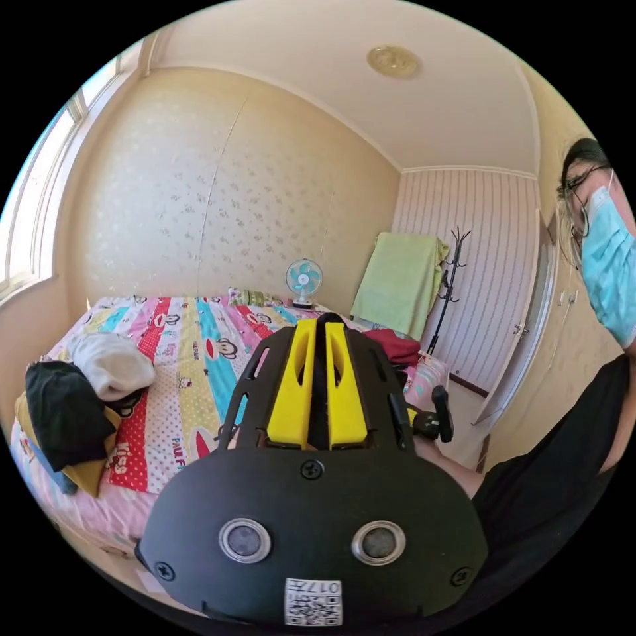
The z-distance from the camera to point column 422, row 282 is 2437 mm.
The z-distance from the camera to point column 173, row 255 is 1474 mm.
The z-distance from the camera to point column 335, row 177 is 2193 mm.
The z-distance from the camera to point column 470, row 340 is 2289 mm.
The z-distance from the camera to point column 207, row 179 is 1372 mm.
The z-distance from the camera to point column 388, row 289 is 2776 mm.
